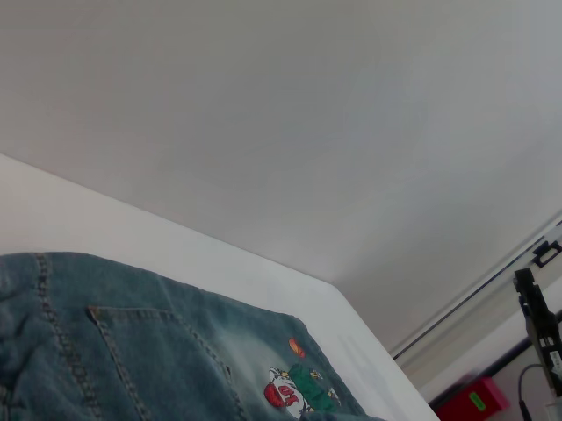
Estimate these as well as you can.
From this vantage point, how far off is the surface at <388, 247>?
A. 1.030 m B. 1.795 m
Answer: A
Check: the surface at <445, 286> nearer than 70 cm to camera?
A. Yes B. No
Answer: B
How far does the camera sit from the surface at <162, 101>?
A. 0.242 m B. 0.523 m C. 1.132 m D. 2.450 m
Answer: B
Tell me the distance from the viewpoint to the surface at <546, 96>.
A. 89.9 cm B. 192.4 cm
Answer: A
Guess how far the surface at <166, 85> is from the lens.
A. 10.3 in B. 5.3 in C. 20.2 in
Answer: C
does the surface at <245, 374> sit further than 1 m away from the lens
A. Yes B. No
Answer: B
